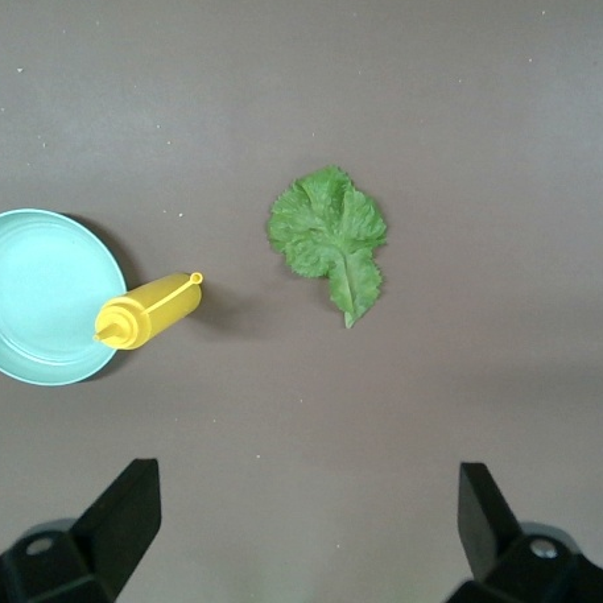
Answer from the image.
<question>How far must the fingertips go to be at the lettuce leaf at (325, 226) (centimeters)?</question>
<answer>39.6 centimetres</answer>
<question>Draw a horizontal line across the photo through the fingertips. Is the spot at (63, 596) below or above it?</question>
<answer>below</answer>
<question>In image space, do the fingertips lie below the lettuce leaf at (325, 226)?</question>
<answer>yes</answer>
